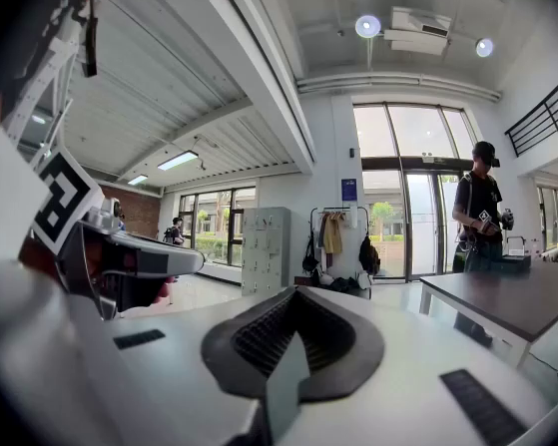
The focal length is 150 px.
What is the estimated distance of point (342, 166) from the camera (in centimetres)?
287.4

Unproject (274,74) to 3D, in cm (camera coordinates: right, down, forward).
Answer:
(-9.5, -155.9, 117.5)

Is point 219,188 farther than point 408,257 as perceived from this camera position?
Yes

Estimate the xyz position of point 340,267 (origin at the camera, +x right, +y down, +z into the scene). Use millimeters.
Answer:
(1186, 889, 2721)

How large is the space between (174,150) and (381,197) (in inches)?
176.25

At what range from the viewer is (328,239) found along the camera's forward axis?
2438mm

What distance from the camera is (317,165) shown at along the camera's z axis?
10.162 ft

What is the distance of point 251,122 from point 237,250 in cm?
320.6

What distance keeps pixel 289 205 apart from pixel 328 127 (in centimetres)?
210.4

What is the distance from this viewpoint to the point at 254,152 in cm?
282.4

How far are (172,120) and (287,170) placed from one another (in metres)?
2.41

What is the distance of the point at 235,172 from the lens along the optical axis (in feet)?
12.76

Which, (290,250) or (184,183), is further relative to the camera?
(184,183)

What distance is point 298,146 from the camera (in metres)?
2.13

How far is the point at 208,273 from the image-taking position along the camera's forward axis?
4065mm

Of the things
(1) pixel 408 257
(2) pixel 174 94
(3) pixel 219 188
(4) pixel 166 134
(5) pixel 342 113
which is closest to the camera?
(2) pixel 174 94

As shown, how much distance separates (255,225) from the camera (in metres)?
3.05

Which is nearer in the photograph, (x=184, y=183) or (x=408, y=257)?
(x=408, y=257)

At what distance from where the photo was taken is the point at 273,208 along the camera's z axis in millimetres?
2923

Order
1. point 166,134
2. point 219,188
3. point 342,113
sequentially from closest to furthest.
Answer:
point 166,134 < point 342,113 < point 219,188

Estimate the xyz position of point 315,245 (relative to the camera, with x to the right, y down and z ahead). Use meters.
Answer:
(0.688, 0.437, 2.752)

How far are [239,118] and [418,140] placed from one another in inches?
156.12

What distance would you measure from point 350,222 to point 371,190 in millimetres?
1037
